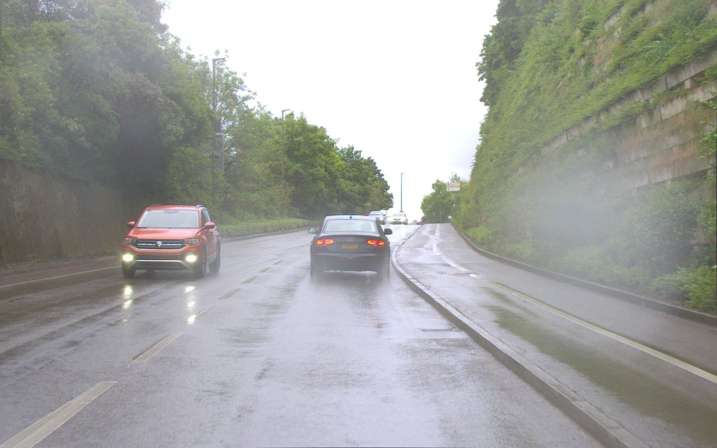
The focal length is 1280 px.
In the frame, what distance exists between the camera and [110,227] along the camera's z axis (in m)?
36.9

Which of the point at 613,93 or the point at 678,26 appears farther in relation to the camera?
the point at 613,93

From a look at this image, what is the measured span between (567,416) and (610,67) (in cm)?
2401

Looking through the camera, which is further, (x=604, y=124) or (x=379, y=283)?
(x=604, y=124)

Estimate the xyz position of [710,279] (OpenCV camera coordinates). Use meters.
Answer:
(4.83, 0.81, 17.43)

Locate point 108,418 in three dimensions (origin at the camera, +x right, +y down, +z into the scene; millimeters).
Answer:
(-1837, 1461, 9472)

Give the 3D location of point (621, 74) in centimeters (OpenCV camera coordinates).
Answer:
(631, -343, 3044)

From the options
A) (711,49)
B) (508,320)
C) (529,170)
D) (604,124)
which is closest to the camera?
(508,320)

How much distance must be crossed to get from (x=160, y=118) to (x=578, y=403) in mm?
30264

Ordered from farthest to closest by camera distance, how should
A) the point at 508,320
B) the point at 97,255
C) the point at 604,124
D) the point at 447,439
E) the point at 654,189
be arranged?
the point at 97,255, the point at 604,124, the point at 654,189, the point at 508,320, the point at 447,439

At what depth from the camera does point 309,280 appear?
89.0ft

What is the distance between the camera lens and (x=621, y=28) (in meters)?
31.6

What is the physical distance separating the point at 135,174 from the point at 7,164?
12.6m

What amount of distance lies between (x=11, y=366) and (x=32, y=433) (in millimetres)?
3712

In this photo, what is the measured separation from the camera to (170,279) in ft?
88.9

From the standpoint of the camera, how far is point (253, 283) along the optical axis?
86.2 ft

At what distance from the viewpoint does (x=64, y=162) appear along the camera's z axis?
33.8 m

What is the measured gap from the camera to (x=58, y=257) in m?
31.5

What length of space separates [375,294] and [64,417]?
59.0ft

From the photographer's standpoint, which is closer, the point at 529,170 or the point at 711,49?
the point at 711,49

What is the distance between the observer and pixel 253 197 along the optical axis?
2716 inches

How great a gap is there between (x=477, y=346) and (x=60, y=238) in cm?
1937

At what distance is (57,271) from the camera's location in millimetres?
29679
